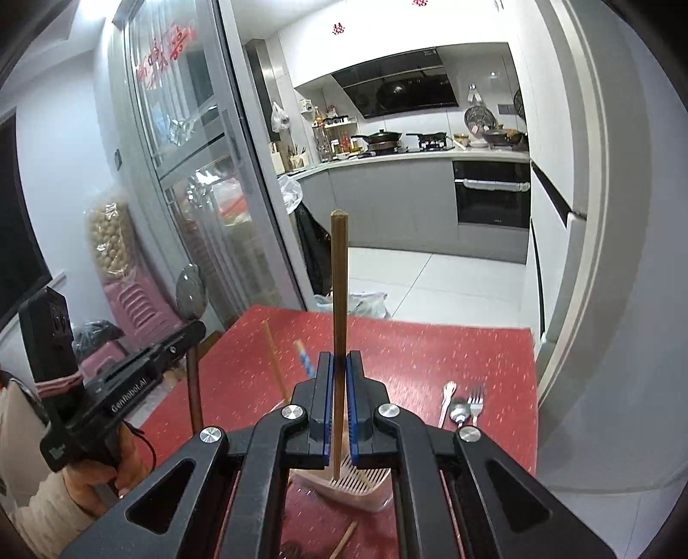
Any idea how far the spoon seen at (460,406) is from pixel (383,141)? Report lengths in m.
approximately 2.053 m
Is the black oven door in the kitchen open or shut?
The oven door is shut.
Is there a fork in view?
Yes, there is.
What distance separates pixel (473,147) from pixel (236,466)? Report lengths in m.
approximately 2.203 m
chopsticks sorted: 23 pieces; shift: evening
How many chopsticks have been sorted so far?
23 pieces
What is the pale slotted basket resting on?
It is resting on the red speckled tabletop.
